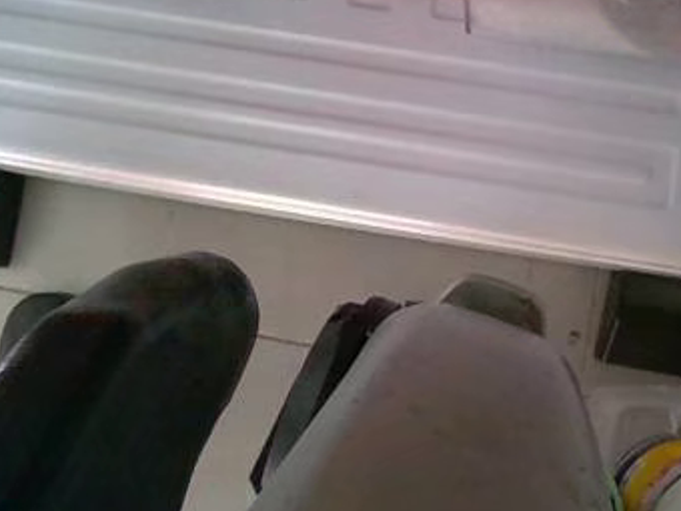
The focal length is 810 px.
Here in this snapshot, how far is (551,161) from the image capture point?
0.468 metres

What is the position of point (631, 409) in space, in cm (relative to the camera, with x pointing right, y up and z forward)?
(20.5, -10.9, 56.2)

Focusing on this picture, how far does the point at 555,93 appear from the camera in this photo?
0.466 metres

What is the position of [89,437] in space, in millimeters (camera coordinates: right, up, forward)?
(-20, -14, 69)

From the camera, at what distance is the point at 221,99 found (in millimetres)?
493

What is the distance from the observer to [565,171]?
467mm

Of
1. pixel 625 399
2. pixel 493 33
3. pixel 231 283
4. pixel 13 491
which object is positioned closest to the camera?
pixel 13 491

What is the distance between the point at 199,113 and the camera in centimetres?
49.6

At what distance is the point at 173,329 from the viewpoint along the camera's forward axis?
8.4 cm

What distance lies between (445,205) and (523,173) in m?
0.050

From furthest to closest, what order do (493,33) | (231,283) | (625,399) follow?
1. (625,399)
2. (493,33)
3. (231,283)

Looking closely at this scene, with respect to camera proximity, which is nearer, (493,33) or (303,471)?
(303,471)

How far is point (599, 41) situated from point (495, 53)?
0.061 meters

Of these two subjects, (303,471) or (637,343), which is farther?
(637,343)

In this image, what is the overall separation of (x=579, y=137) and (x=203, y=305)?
41.1cm

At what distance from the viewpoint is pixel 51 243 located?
24.76 inches

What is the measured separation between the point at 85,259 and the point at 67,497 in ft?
1.904

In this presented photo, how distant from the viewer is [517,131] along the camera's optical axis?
0.470m

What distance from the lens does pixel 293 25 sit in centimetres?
48.1

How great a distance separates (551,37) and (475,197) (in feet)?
0.336

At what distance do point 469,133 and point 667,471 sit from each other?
228mm

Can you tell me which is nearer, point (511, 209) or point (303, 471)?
point (303, 471)

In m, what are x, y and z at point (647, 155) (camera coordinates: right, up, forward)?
(0.180, 0.059, 0.458)
